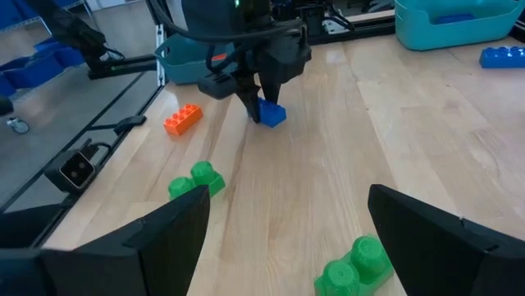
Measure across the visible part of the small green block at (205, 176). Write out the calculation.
True size ≈ 4.2 cm
Endpoints: (194, 164), (218, 190)
Apparent size = √((218 - 194)² + (190 - 164)²) = 35 px
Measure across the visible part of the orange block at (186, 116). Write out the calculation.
True size ≈ 6.7 cm
Endpoints: (167, 131), (200, 107)
Apparent size = √((200 - 167)² + (131 - 107)²) = 41 px
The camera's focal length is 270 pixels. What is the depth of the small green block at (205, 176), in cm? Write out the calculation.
Depth = focal length · true size / apparent size = 270 · 4.2 / 35 = 32.4 cm
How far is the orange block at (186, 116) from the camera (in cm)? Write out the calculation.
Depth = focal length · true size / apparent size = 270 · 6.7 / 41 = 44.1 cm
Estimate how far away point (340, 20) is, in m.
0.628
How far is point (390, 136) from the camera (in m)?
0.344
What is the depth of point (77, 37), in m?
0.631
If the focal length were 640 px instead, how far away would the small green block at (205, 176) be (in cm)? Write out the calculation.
Depth = focal length · true size / apparent size = 640 · 4.2 / 35 = 76.8 cm
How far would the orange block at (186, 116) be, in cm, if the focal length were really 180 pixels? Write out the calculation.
Depth = focal length · true size / apparent size = 180 · 6.7 / 41 = 29.4 cm
